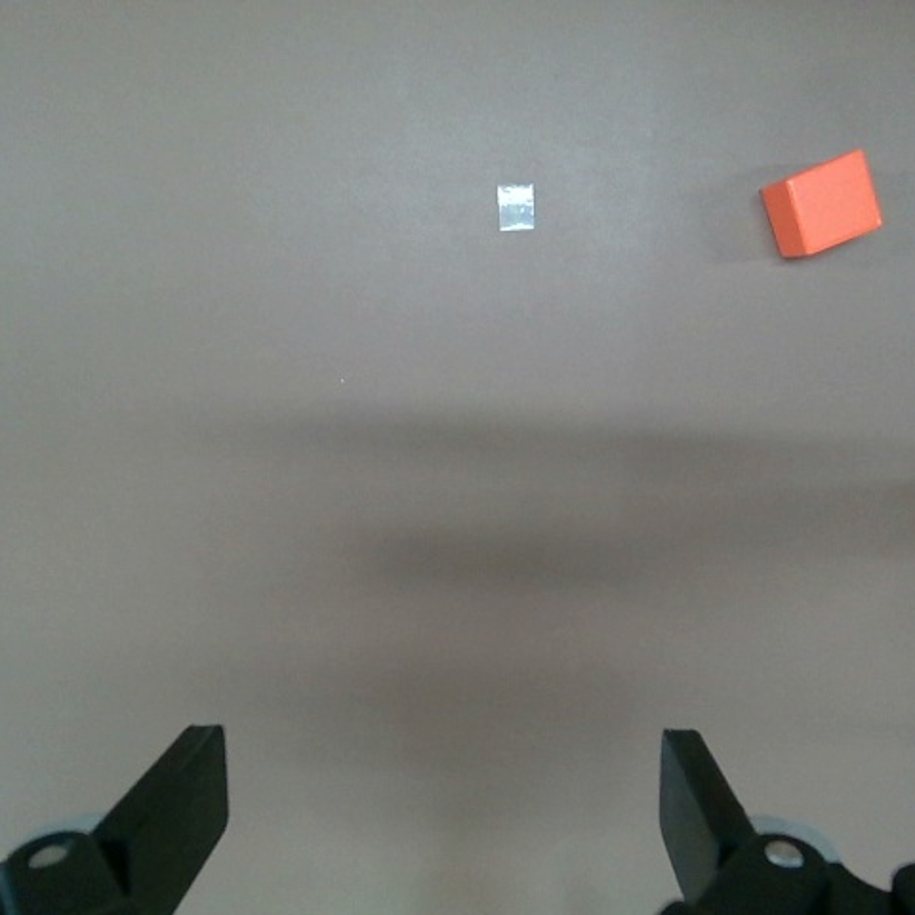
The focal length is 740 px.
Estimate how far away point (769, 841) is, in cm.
10.8
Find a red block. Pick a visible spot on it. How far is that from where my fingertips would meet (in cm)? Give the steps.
Where the fingertips would meet: at (445, 745), depth: about 16.4 cm
Red block: at (818, 208), depth: about 47.4 cm
Ahead = object depth - fingertip depth = 47.4 - 16.4 = 31.0 cm
Right of the fingertips: about 22.1 cm
Down from the fingertips: about -22.8 cm
Total distance = sqrt(ahead^2 + right^2 + down^2) = sqrt(31.0^2 + 22.1^2 + (-22.8)^2) = 44.4 cm
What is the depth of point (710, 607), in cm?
57.6
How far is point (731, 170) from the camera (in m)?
0.494
